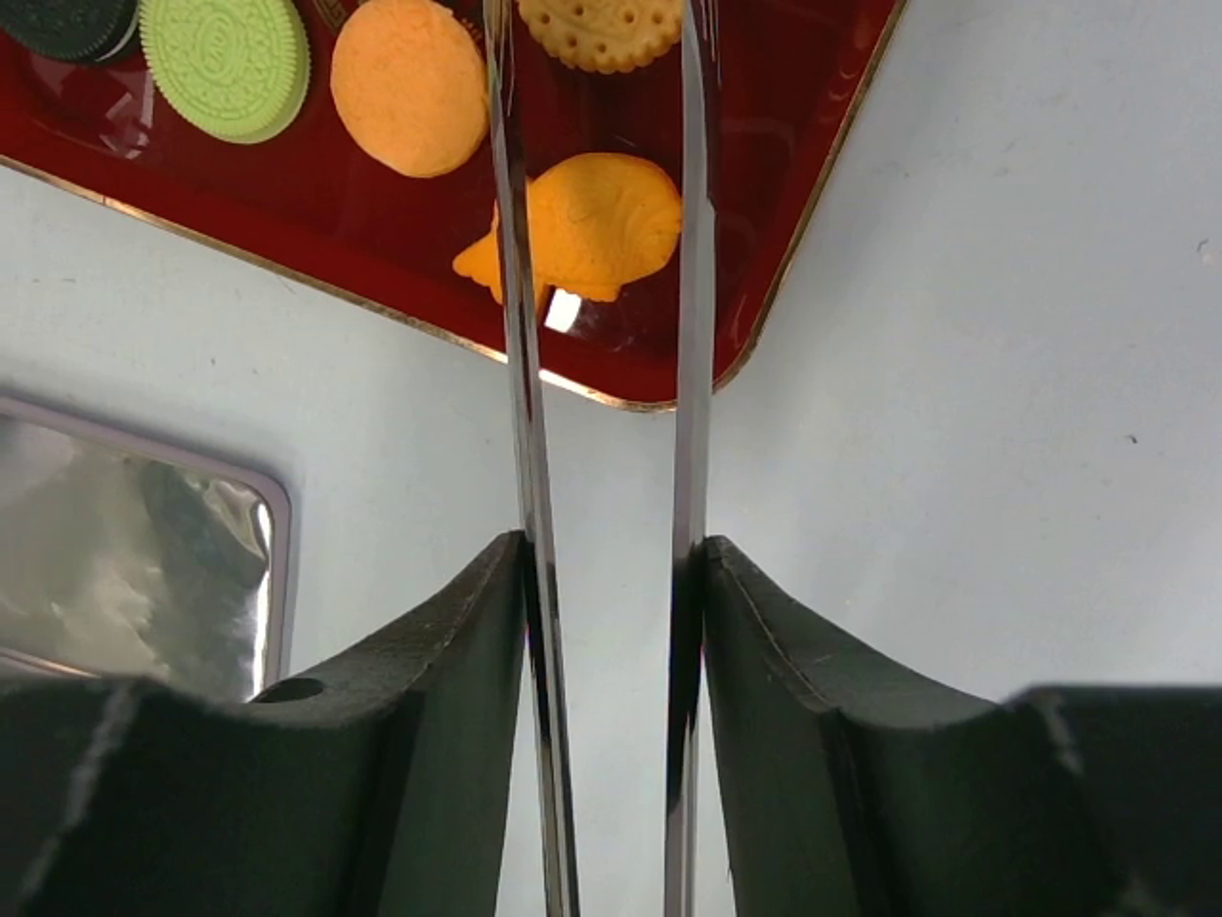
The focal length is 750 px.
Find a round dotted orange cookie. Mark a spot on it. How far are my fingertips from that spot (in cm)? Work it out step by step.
Where the fingertips would meet: pixel (613, 547), depth ≈ 14.9 cm
Round dotted orange cookie: pixel (600, 37), depth ≈ 17.6 cm
Ahead = object depth - fingertip depth = 17.6 - 14.9 = 2.7 cm
Right of the fingertips ≈ -0.3 cm
Down from the fingertips ≈ -11.8 cm
Straight-line distance = √(ahead² + right² + down²) = √(2.7² + (-0.3)² + (-11.8)²) = 12.1 cm
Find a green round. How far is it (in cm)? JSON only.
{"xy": [226, 58], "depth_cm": 19.0}
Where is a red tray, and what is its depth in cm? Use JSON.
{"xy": [302, 205], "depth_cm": 21.0}
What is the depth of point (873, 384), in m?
0.21
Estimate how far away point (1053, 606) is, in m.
0.22
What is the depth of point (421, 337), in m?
0.22
